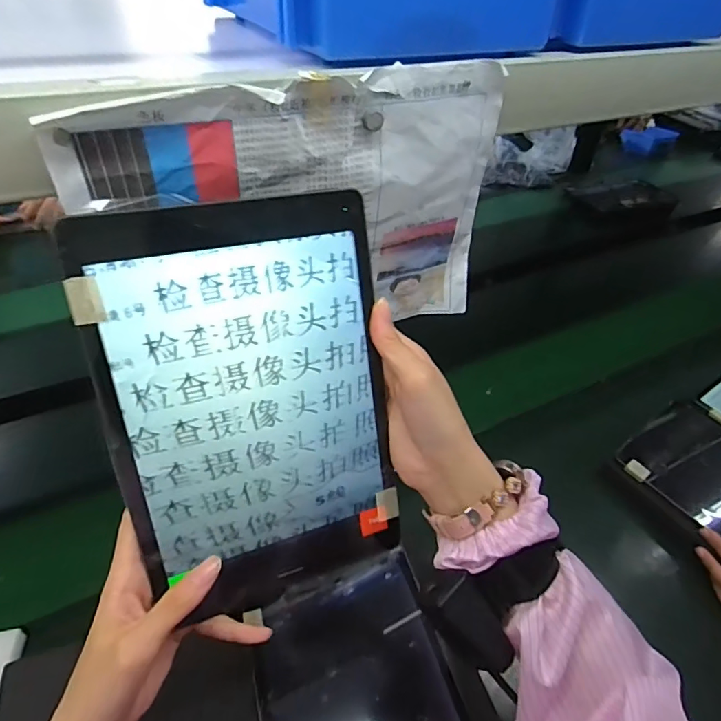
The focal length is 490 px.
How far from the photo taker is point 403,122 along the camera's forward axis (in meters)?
0.327

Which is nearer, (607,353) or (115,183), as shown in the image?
(115,183)

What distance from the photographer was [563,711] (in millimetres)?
301

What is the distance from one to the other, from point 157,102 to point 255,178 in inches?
2.66

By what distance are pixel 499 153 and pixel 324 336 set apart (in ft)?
4.149

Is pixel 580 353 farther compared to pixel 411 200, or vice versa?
pixel 580 353

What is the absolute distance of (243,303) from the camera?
0.935 feet

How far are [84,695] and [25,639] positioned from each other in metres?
0.251

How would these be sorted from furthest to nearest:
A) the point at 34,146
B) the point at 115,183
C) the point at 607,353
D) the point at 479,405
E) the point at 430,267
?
the point at 607,353 → the point at 479,405 → the point at 430,267 → the point at 115,183 → the point at 34,146

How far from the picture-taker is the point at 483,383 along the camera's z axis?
796mm

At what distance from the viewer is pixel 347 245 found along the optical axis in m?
0.300

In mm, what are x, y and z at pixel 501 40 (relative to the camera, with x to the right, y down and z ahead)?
(102, -232, 348)

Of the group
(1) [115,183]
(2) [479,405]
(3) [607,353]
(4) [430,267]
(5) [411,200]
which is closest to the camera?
(1) [115,183]

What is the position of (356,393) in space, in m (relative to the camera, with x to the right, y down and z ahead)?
(-0.002, 0.022, 0.324)

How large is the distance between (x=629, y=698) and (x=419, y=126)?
1.226ft

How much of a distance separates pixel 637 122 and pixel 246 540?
2296 millimetres

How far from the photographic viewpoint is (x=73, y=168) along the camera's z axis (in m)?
0.260

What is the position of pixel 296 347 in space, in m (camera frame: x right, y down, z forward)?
(-0.039, -0.008, 0.303)

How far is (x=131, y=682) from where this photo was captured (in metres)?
0.267

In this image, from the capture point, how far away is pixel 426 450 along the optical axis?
0.307 meters

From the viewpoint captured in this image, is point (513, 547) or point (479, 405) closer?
point (513, 547)

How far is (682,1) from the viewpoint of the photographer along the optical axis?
38.1 cm

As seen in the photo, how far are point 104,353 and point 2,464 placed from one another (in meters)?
0.476
